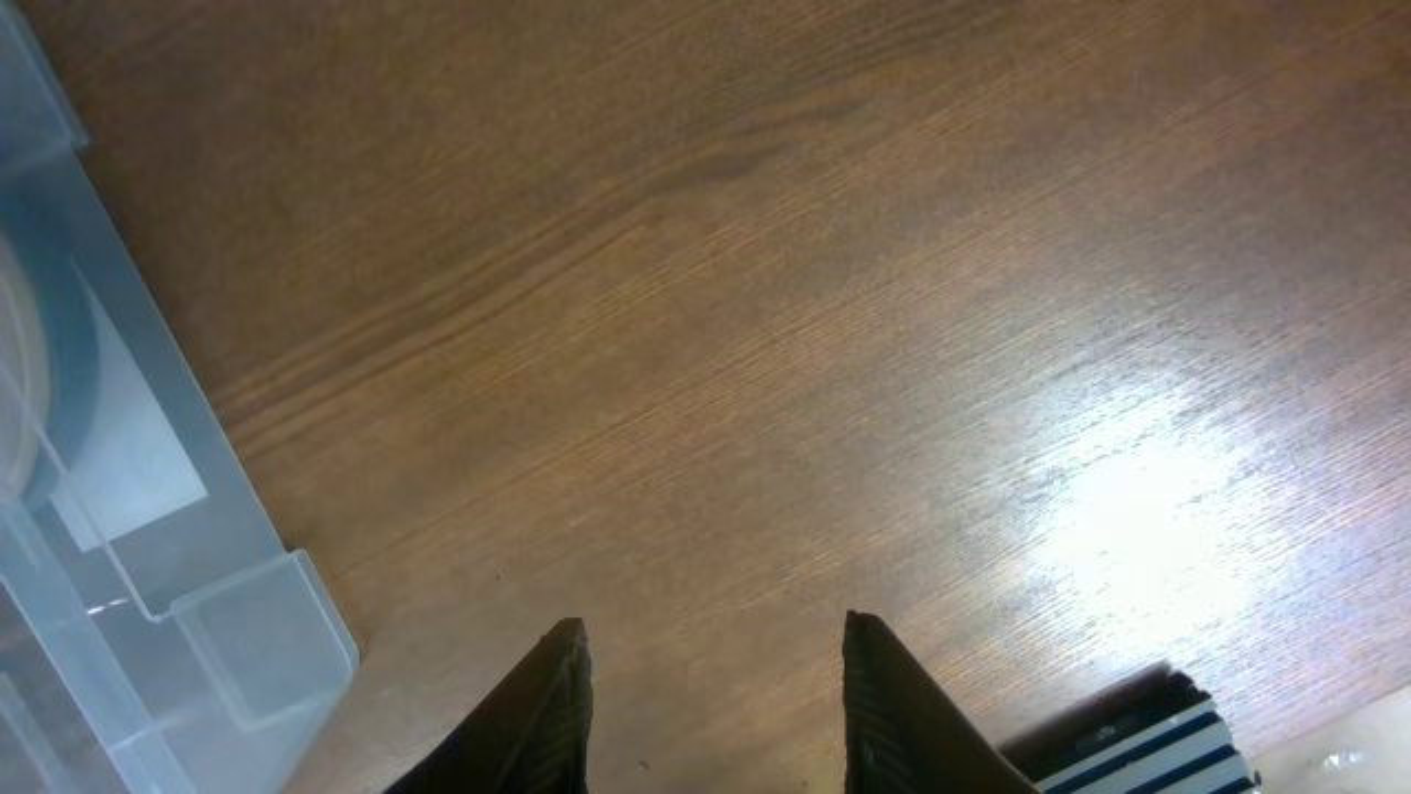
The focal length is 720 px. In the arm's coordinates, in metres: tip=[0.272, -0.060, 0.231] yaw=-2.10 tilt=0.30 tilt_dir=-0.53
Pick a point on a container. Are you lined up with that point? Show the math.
Container: pixel (179, 651)
Spot straight below the gripper: (702, 402)
Offset right in the picture ≈ -0.259 m
Offset up in the picture ≈ -0.126 m
Picture right, in the arm's axes = (cos(yaw), sin(yaw)) = (cos(-2.10), sin(-2.10)) = (-0.505, -0.863)
Picture up, in the arm's axes = (-sin(yaw), cos(yaw)) = (0.863, -0.505)
Move = offset right * picture right + offset up * picture up = -0.259 * (-0.505, -0.863) + (-0.126) * (0.863, -0.505) = (0.022, 0.287) m
New position = tip + move = (0.272, -0.060) + (0.022, 0.287) = (0.294, 0.227) m
Length of the move = sqrt(0.022^2 + 0.287^2) = 0.288 m
Lined up (within 0.02 m)? 0.288 >= 0.02, so no
